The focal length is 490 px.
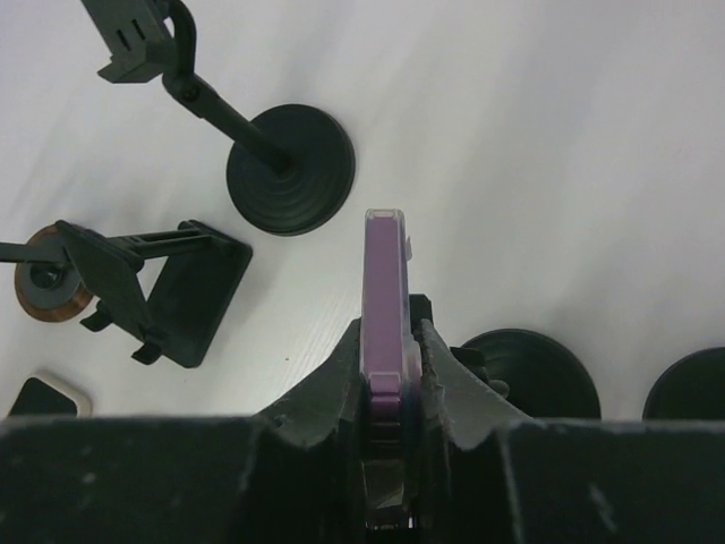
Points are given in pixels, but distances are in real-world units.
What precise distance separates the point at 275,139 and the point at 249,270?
11.1 centimetres

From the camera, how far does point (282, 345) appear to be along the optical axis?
401mm

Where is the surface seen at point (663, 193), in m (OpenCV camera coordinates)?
(0.215, -0.056, 0.334)

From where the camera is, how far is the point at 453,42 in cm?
39.9

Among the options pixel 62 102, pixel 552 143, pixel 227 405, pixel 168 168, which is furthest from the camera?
pixel 62 102

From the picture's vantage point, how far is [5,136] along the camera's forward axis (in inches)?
20.77

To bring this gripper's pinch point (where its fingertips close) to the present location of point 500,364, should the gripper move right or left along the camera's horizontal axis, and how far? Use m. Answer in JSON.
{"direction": "right", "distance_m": 0.088}

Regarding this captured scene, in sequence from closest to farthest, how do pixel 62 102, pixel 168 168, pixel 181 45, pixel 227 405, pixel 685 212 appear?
pixel 181 45 < pixel 685 212 < pixel 227 405 < pixel 168 168 < pixel 62 102

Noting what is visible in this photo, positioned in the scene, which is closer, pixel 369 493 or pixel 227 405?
pixel 369 493

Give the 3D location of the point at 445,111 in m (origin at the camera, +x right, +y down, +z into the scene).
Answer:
(0.068, -0.129, 0.391)

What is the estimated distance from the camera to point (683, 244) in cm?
32.5

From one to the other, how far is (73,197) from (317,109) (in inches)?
10.26

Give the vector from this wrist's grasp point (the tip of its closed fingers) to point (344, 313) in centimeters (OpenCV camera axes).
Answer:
(-2.3, 1.5, 24.1)

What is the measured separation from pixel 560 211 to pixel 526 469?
353mm

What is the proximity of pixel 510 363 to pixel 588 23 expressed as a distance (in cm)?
27.0

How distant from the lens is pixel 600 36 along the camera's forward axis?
36.4 cm

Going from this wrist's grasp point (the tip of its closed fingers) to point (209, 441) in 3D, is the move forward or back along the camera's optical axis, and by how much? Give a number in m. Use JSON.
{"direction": "back", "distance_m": 0.115}

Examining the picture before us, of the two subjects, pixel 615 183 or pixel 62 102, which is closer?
pixel 615 183

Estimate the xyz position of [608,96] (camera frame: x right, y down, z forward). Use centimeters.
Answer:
(18.6, -13.2, 35.5)

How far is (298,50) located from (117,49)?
245mm

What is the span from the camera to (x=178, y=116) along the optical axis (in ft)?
1.535

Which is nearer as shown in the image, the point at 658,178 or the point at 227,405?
the point at 658,178

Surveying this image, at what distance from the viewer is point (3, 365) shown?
48.0 centimetres

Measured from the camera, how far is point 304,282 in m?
0.405

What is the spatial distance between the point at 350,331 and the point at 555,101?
318mm

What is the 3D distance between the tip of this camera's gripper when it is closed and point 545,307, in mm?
232

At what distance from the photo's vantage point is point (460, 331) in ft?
1.186
